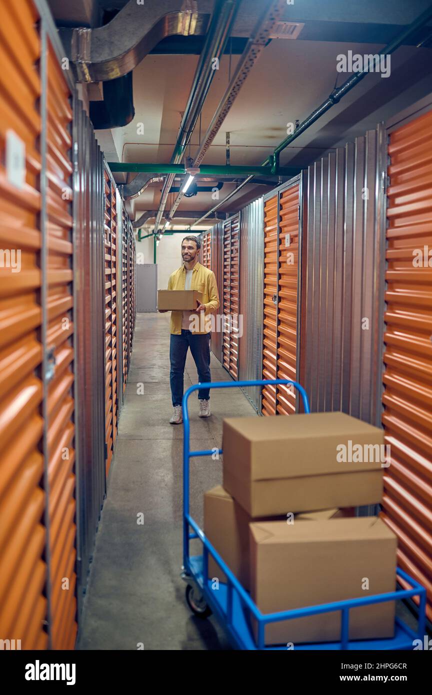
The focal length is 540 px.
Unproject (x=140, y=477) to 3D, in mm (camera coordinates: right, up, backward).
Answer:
(-660, -1135, -4680)

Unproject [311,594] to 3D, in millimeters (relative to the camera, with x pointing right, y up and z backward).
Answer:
(361, -933, -2027)

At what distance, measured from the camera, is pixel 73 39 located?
10.4 ft

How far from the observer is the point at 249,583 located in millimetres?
2260

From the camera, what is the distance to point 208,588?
2.44m

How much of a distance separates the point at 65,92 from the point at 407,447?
8.10 feet

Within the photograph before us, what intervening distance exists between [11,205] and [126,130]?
7395mm

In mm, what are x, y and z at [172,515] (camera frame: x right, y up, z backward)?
(-318, -1236, -3943)

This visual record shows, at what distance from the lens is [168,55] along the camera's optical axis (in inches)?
213

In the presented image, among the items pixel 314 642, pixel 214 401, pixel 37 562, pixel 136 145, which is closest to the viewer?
pixel 37 562

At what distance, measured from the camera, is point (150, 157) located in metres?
10.4

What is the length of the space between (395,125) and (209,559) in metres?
2.54

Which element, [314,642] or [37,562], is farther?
[314,642]

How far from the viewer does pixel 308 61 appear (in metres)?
5.68

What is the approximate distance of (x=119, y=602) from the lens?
289 cm

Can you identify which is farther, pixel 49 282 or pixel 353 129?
pixel 353 129

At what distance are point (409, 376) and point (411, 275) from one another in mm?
549

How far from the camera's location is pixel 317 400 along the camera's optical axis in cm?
424

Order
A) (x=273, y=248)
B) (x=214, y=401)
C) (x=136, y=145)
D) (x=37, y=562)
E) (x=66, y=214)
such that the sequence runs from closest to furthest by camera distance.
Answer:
(x=37, y=562), (x=66, y=214), (x=273, y=248), (x=214, y=401), (x=136, y=145)

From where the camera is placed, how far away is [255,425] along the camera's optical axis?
235 centimetres

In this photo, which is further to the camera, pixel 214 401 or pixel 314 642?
pixel 214 401

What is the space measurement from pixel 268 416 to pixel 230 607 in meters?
0.82

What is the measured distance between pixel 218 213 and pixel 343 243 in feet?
48.6
